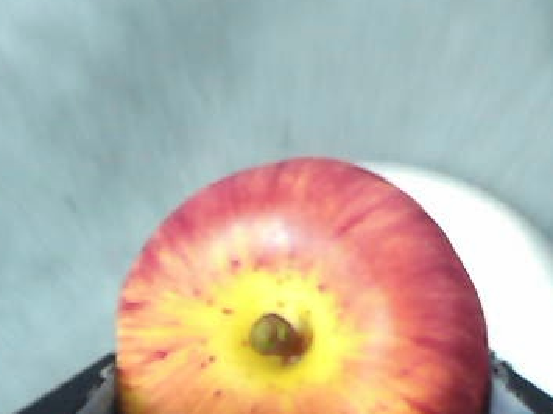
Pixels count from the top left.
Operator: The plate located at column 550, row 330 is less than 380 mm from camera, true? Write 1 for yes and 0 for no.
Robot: 1
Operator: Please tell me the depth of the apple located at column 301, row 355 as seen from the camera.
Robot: 111 mm
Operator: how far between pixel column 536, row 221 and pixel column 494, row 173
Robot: 30 mm
